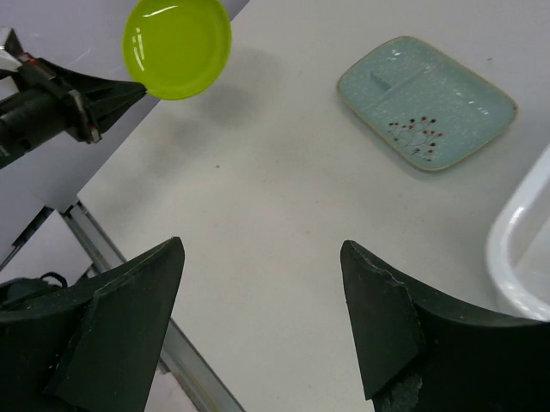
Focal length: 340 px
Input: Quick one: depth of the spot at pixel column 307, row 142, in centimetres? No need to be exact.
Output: I'd say 49 centimetres.
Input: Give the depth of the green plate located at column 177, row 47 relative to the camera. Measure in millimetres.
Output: It's 449 millimetres away.
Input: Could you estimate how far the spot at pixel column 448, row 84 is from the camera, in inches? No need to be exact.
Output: 17 inches, roughly.
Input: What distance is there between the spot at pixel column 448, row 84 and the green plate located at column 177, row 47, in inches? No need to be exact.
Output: Somewhere around 14 inches.
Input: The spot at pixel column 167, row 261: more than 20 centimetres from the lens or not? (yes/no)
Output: No
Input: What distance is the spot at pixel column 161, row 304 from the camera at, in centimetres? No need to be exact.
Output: Maybe 12 centimetres.
